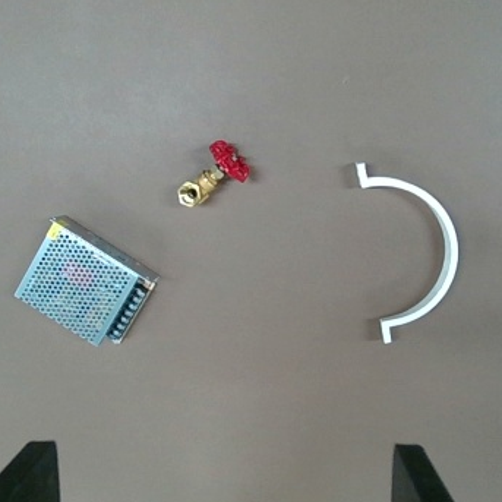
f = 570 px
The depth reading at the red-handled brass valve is 58 cm.
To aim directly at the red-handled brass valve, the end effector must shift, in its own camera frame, up.
